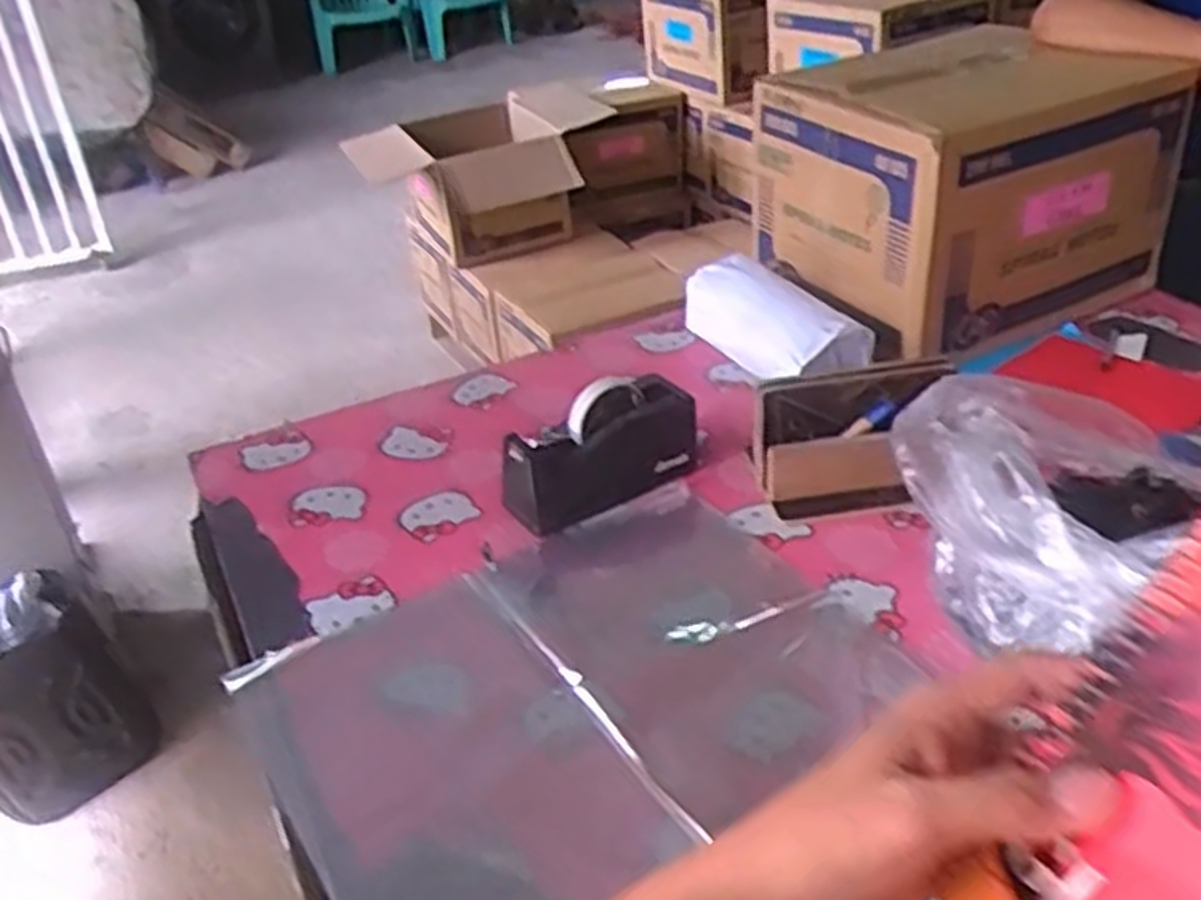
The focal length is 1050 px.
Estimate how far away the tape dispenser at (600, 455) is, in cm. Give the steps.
Edge pixels: (502, 493), (695, 401)
Real span ≈ 21.5 cm
Span in the image = √((695 − 502)² + (493 − 401)²) = 214 px
Distance = focal length × real span ÷ span in the image = 1050 × 21.5 ÷ 214 = 105.5 cm
